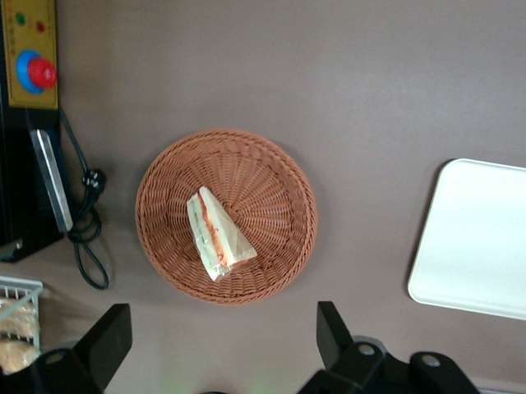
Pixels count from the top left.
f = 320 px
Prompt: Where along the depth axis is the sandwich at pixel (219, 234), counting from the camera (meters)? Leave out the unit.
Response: 0.472

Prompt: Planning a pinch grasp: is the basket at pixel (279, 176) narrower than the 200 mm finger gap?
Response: No

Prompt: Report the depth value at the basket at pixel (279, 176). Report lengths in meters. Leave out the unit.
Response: 0.526

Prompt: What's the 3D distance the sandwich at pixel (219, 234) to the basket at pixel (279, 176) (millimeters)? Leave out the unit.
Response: 139

